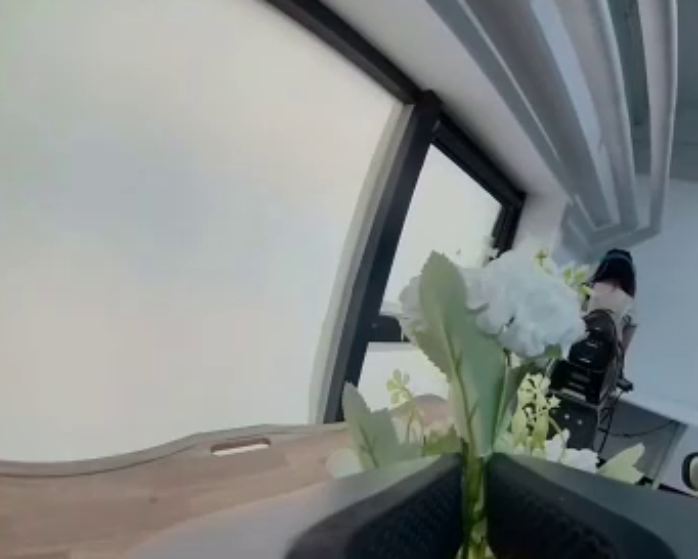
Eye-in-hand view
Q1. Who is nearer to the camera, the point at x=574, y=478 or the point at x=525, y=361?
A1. The point at x=574, y=478.

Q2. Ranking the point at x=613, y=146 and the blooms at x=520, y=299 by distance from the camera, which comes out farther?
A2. The point at x=613, y=146.

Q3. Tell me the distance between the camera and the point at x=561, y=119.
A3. About 105.8 cm.

